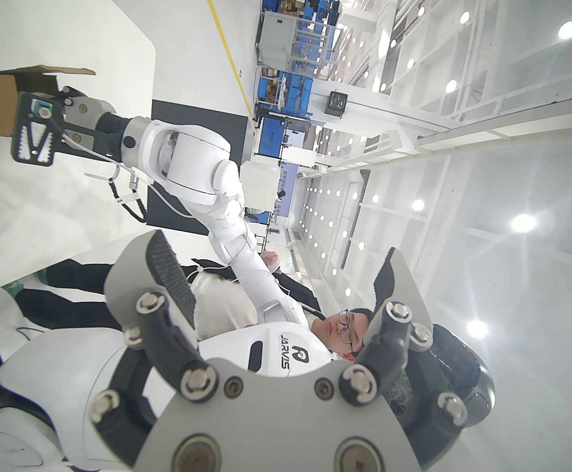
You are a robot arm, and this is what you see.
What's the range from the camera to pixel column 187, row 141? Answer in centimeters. About 28.1 cm.
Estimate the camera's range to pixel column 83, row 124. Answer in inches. 10.2 in, roughly.
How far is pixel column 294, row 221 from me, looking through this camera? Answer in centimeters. The camera is 855.4 cm from pixel column 294, row 221.
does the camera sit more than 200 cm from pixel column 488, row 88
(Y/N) Y
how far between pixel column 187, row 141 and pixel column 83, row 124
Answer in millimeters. Around 135 mm.
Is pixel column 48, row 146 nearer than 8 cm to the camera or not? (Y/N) N
